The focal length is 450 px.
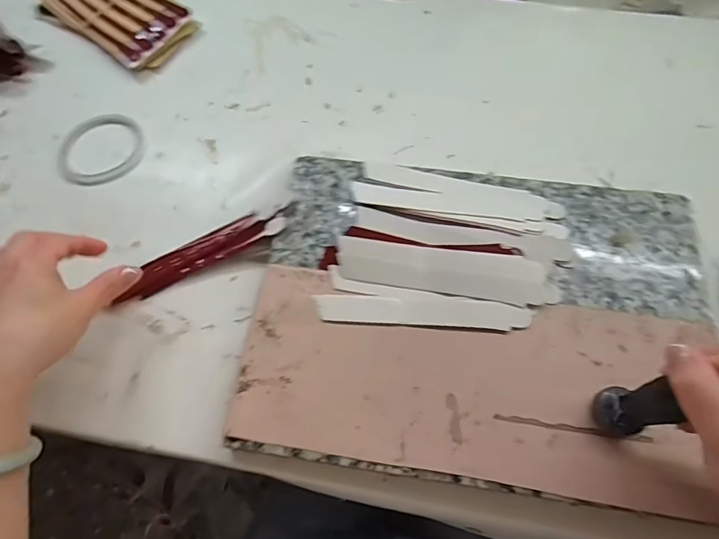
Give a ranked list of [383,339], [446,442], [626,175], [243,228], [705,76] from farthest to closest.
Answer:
[705,76], [626,175], [243,228], [383,339], [446,442]

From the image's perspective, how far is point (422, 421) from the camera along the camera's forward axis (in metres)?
0.34

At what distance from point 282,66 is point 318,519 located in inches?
19.47

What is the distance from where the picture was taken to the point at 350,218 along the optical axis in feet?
1.37

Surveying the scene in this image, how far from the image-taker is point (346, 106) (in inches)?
20.61

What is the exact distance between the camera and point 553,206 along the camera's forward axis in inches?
16.78

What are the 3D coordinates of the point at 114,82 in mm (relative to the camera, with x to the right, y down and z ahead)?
(-289, -221, 534)

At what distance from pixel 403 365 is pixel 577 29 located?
1.542ft

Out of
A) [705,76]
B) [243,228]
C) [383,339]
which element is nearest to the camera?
[383,339]

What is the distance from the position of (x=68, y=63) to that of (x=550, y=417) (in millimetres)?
649

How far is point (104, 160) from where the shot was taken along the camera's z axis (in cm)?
48.1

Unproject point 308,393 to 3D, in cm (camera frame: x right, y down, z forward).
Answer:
(-4.1, 9.8, 35.8)

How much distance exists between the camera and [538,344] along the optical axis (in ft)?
1.21

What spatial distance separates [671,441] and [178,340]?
0.40 m

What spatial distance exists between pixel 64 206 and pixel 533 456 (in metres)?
0.50

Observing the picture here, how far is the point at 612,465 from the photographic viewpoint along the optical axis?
324 mm

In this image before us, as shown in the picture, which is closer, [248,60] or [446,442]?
[446,442]

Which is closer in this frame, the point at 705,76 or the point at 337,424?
the point at 337,424

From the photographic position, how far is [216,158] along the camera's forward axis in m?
0.49

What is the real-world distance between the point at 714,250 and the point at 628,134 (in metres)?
0.15

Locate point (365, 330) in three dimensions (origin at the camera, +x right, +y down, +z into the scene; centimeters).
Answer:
(0.5, 5.1, 37.4)

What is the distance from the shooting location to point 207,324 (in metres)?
0.41
